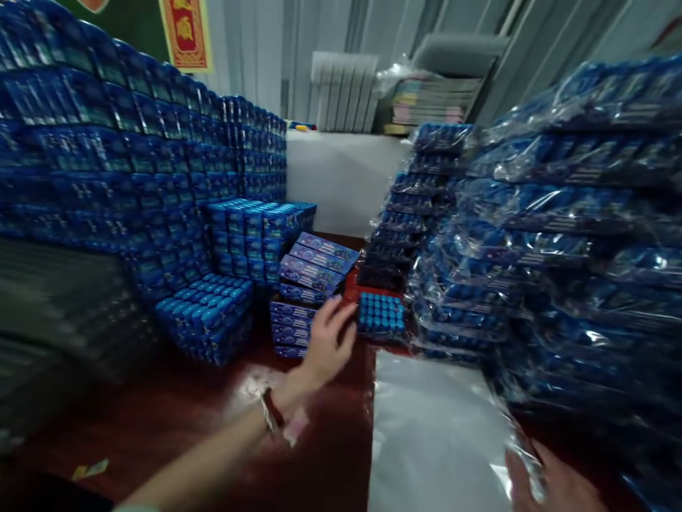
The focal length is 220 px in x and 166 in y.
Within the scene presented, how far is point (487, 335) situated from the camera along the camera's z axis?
1.580 ft

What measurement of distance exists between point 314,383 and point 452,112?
925mm

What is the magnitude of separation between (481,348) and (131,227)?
72.8 centimetres

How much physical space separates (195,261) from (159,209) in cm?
16.2

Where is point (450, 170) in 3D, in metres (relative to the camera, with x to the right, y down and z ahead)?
(0.292, -0.311, 0.655)

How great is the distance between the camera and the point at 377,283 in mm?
887

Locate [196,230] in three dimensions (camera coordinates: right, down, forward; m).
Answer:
(-0.313, -0.074, 0.444)

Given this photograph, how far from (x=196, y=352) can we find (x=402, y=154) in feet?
3.11

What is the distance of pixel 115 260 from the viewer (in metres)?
0.33

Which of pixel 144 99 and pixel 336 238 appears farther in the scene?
pixel 336 238

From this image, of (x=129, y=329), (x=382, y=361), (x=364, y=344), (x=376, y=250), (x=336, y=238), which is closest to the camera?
(x=129, y=329)

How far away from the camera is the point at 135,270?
0.34m

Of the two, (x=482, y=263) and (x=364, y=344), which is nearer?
(x=482, y=263)

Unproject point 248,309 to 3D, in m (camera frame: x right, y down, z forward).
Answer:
(-0.224, 0.172, 0.515)

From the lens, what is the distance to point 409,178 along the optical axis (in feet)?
2.23

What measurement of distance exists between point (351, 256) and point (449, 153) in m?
0.48

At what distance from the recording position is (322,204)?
867mm

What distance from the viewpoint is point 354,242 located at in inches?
36.23

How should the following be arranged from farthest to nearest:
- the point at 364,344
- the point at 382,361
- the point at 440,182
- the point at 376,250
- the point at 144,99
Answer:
the point at 376,250 > the point at 440,182 > the point at 364,344 > the point at 382,361 > the point at 144,99

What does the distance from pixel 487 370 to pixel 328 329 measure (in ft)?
1.40

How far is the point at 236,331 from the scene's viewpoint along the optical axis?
48.3cm

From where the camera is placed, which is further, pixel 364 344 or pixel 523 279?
pixel 364 344

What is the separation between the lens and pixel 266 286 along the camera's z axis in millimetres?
519
